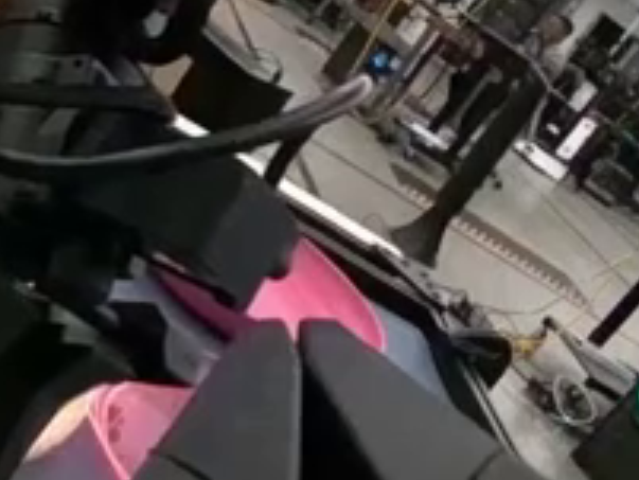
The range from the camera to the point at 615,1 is 183.2 in.
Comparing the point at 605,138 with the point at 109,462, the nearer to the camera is the point at 109,462.
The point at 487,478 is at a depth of 2.9 in.
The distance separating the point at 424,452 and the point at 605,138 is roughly 189.9 in.
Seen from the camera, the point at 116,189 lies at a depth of 10.6 in.
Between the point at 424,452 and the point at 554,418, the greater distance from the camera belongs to the point at 554,418.
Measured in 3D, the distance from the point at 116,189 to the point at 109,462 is 6.5 in.
